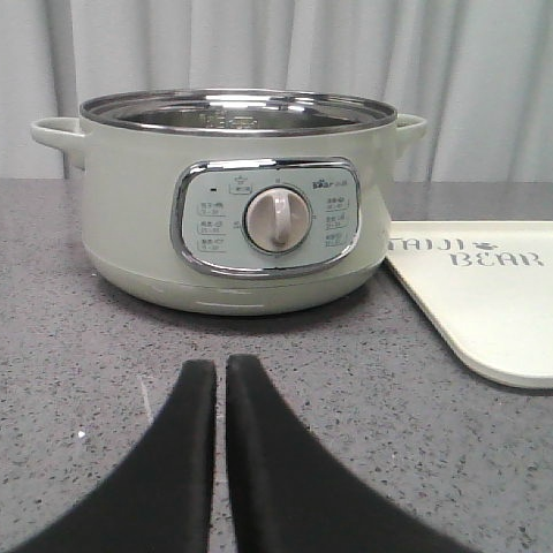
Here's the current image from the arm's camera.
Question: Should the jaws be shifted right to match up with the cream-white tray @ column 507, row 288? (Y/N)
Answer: Y

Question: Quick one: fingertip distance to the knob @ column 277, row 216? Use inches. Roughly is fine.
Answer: 9 inches

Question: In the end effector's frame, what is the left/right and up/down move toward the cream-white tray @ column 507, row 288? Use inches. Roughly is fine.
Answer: 9 inches to the right; 5 inches down

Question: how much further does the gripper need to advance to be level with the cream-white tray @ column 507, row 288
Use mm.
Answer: 297 millimeters

